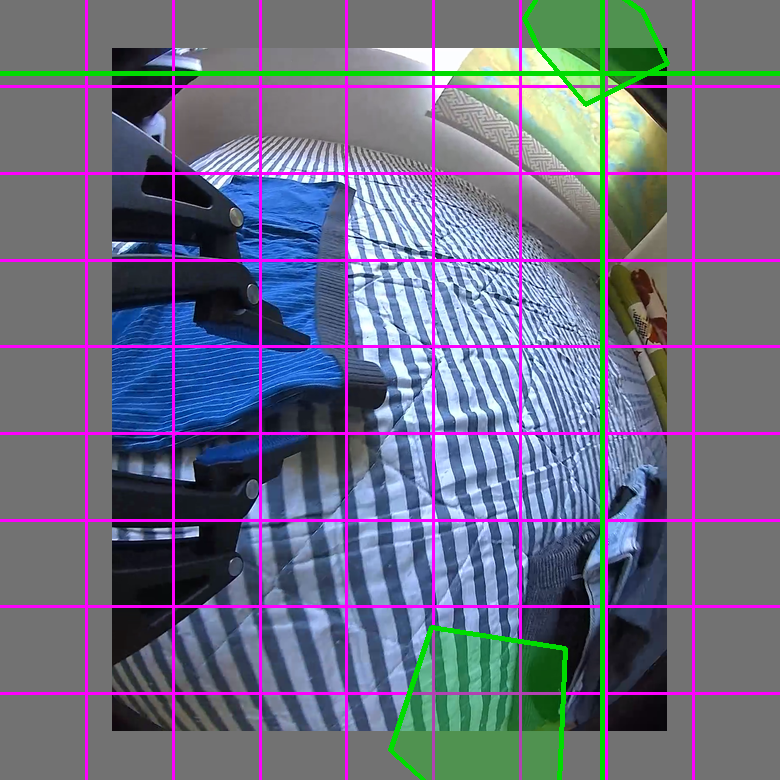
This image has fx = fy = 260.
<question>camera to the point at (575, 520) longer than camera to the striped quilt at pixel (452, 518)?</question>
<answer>yes</answer>
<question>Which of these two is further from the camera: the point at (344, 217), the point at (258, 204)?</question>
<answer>the point at (344, 217)</answer>
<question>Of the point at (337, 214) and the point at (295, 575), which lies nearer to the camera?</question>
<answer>the point at (295, 575)</answer>
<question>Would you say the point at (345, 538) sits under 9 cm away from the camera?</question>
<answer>no</answer>
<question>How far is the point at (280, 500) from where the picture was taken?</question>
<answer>approximately 13.5 cm</answer>
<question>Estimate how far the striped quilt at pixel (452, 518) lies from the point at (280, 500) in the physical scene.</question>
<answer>approximately 11.3 cm</answer>
